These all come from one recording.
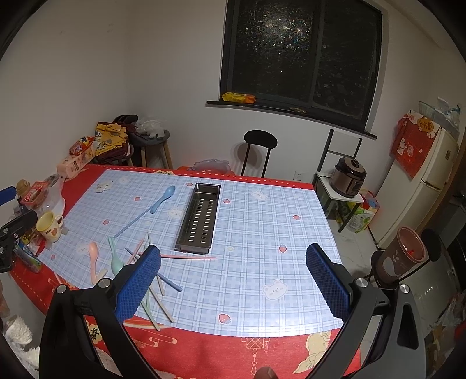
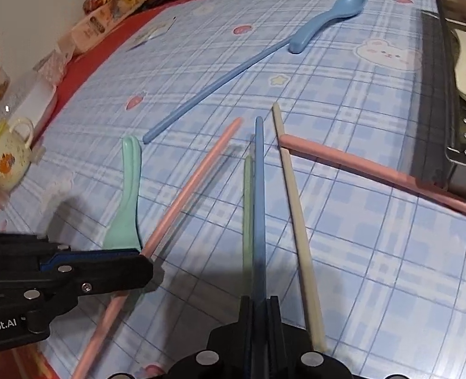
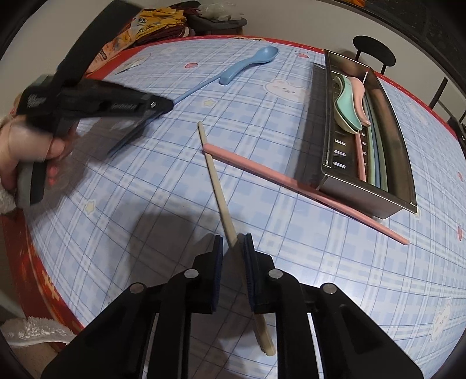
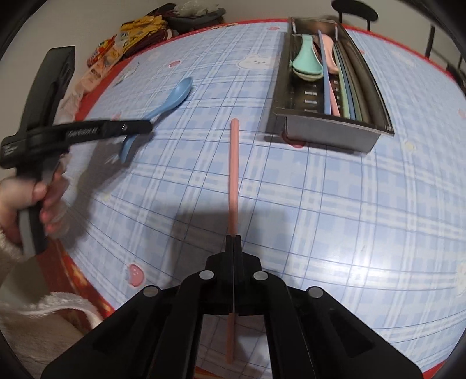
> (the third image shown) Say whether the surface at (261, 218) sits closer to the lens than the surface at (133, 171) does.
yep
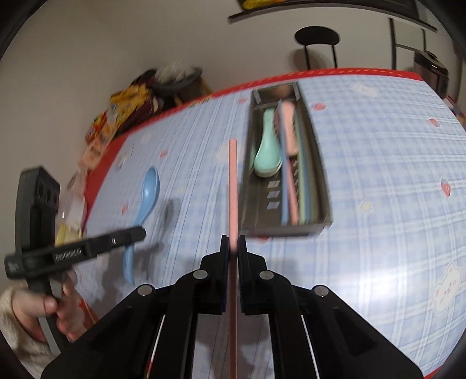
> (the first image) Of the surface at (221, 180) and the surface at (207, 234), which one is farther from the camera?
the surface at (221, 180)
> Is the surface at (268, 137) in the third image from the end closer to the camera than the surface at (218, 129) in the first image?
yep
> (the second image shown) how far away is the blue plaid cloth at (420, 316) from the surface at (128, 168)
0.232 m
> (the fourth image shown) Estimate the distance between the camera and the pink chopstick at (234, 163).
0.159 m
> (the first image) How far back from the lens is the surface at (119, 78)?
1.033 m
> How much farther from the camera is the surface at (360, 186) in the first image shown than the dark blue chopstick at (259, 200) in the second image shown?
1.008 m
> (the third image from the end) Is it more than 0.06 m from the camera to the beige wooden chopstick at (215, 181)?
yep
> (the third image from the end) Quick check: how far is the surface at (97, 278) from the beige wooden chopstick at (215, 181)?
0.151 m
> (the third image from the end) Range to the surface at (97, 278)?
0.122 m
